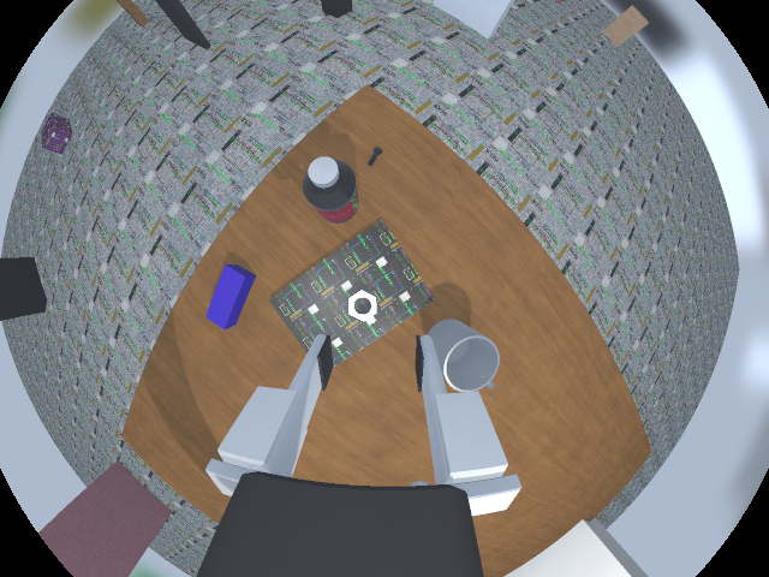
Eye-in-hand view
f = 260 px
How far ahead of your fingertips is the book, counting only the way the gripper faces? Tell me briefly.
=> Estimated 23.6 centimeters.
how about the mug, up or down from the tool axis in the gripper cam? Tell me briefly.
=> Down from the camera's view.
Give the distance from the end effector fingertips to the bolt. Tell me briefly.
=> Around 32.5 centimeters, I'd say.
Straight-line distance, gripper fingertips to the bottle? Tell me briefly.
=> The gap is 18.7 centimeters.
What's the z-distance of the nut from the camera? Tell me briefly.
=> Maybe 36.4 centimeters.
Give the horizontal offset in the image from the fingertips to the block. Tell me briefly.
=> Something like 22.4 centimeters left.
Where does the mug sit, left or right, with respect to the gripper? Tell me briefly.
=> Looks like right.
